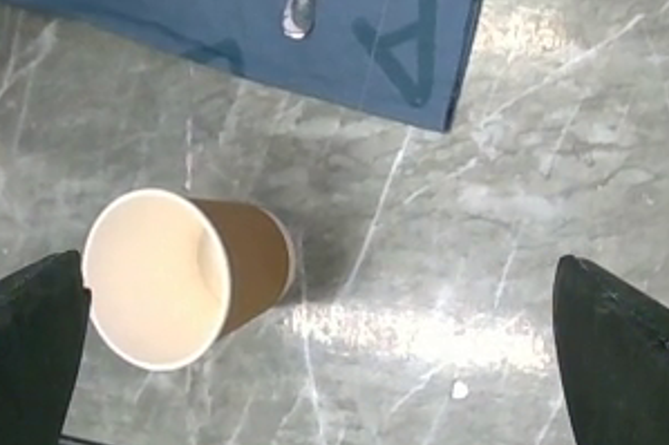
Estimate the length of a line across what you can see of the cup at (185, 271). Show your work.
Actual size ≈ 8.5 cm
Edge pixels: (129, 193), (228, 331)
Size in the image = sqrt((228 - 129)^2 + (331 - 193)^2) = 170 px
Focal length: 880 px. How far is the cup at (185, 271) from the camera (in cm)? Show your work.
Distance = focal length * actual size / size in the image = 880 * 8.5 / 170 = 44.0 cm
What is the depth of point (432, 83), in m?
0.457
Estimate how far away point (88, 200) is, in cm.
56.1
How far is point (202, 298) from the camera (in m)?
0.487
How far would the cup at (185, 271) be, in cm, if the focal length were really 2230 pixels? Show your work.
Distance = focal length * actual size / size in the image = 2230 * 8.5 / 170 = 111.5 cm
